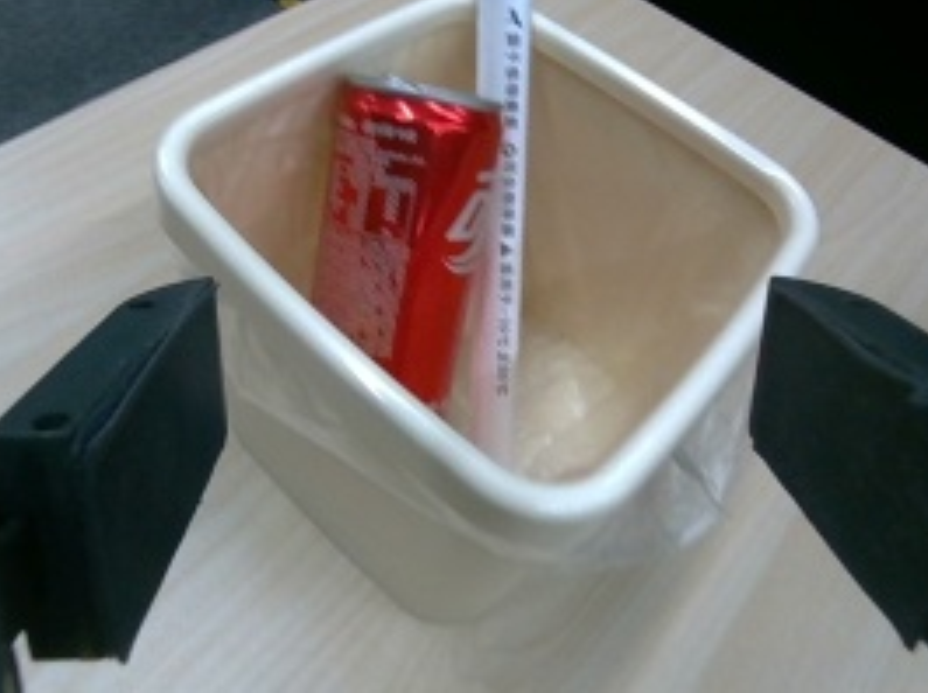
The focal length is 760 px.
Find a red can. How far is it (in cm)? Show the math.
Pixel: (414, 145)
Edge pixels: (324, 227), (476, 253)
Apparent size = sqrt((476 - 324)^2 + (253 - 227)^2) = 154 px
Real size: about 5.1 cm
Distance = focal length * real size / apparent size = 760 * 5.1 / 154 = 25.2 cm
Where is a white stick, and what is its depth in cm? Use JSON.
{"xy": [499, 330], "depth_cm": 27.7}
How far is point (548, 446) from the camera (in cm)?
32.9
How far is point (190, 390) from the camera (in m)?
0.09
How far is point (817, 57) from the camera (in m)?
0.91
